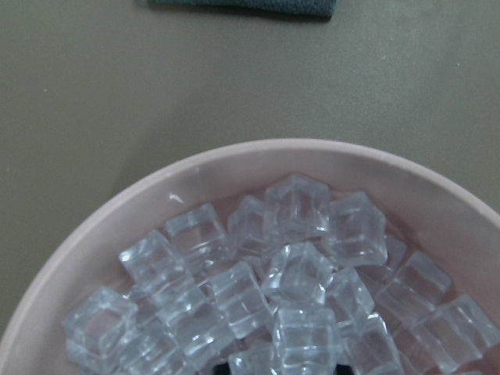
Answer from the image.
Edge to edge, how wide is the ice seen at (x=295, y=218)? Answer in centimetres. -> It measures about 2.6 centimetres.
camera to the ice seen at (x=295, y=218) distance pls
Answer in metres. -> Around 0.153 metres.
